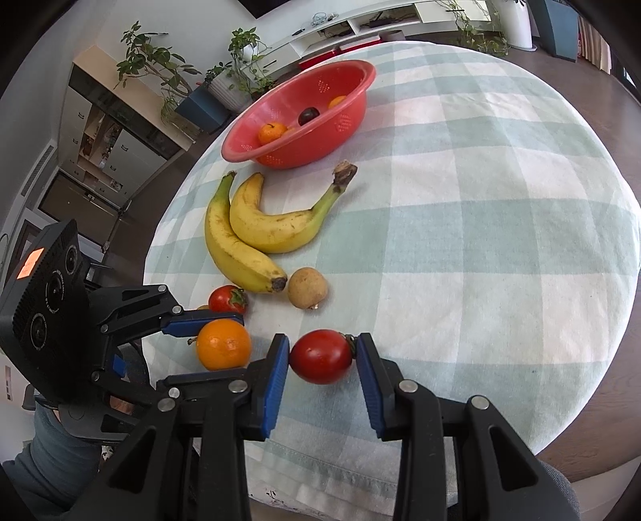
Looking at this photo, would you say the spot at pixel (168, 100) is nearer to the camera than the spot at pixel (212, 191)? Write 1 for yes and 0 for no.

0

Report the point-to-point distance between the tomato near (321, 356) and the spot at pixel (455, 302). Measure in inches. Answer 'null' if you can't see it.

roughly 3.3 in

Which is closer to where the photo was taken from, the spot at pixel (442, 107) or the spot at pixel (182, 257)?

the spot at pixel (442, 107)

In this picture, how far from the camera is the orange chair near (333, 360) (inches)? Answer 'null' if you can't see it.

null

